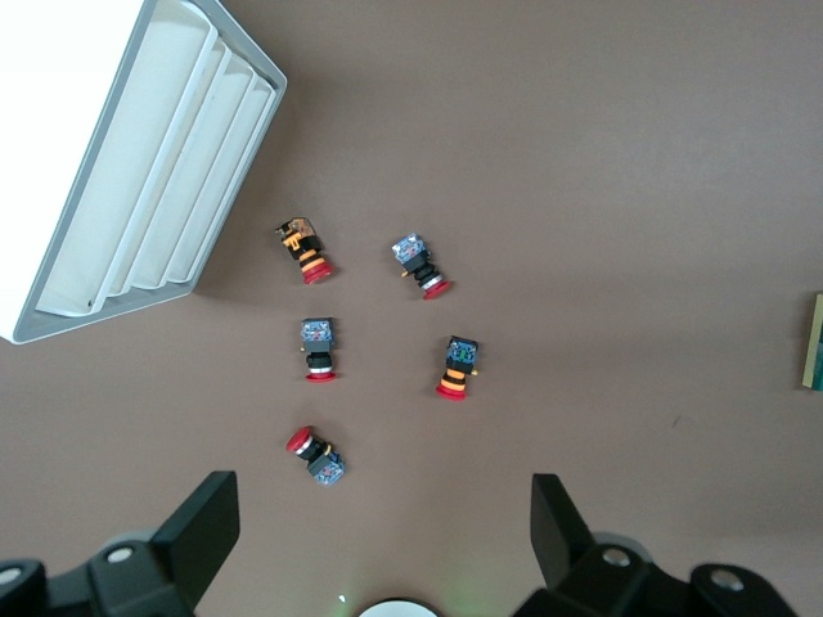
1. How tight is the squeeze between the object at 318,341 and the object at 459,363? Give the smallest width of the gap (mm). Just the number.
125
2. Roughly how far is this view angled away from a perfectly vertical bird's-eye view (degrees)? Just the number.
9
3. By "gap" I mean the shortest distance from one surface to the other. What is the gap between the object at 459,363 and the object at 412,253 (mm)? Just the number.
52
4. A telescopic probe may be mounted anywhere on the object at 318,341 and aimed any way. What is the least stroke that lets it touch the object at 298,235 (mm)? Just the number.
44
